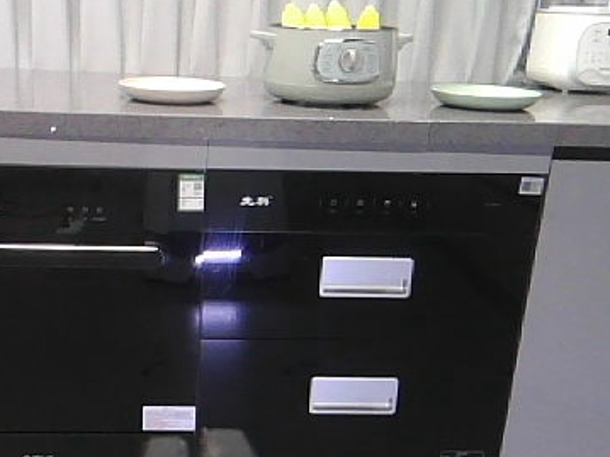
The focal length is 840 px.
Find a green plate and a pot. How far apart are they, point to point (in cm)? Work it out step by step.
Green plate: pixel (485, 95), depth ≈ 148.8 cm
Pot: pixel (332, 68), depth ≈ 144.4 cm
Offset across the image ≈ 27.7 cm
Depth offset = 148.8 - 144.4 = 4.4 cm
Distance = sqrt(offset across the image^2 + depth offset^2) = sqrt(27.7^2 + 4.4^2) = 28.0 cm
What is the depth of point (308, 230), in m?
1.451
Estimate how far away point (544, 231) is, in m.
1.473
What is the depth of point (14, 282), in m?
1.450
